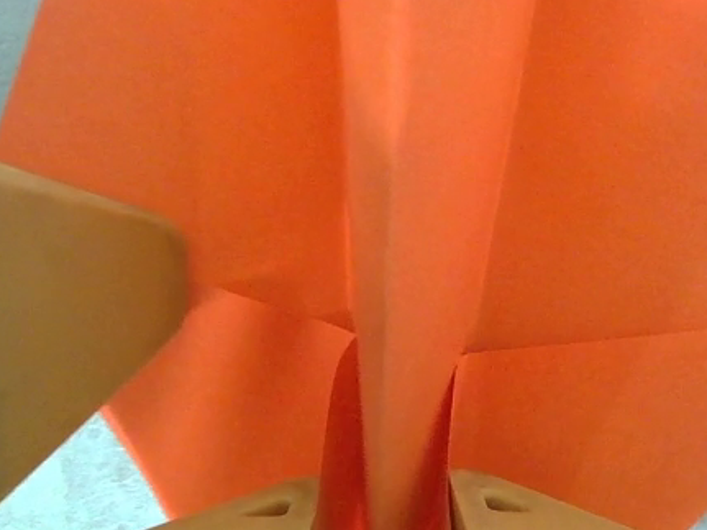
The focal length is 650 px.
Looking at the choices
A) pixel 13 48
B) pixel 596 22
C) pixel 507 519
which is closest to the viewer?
pixel 507 519

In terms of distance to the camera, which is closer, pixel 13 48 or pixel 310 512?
pixel 310 512

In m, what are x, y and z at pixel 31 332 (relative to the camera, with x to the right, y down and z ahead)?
(-0.031, 0.007, 0.064)

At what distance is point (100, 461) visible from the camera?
132 millimetres

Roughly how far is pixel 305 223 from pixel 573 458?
0.06 m

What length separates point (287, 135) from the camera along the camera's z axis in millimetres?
113

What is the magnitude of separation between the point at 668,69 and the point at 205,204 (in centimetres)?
7.9

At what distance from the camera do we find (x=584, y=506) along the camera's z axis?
3.95 inches

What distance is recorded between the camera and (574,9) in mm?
97

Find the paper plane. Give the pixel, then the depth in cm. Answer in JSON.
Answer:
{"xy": [652, 209], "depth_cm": 9.7}

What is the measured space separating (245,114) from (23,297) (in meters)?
0.06

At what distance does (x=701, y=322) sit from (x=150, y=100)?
101 millimetres

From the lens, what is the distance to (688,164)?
9.5cm

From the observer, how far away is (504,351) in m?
0.10

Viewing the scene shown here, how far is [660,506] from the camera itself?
9.8 cm

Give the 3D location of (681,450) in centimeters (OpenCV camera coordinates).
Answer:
(5.1, 2.9, 9.8)

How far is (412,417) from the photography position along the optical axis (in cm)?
9.7

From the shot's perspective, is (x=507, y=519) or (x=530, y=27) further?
(x=530, y=27)
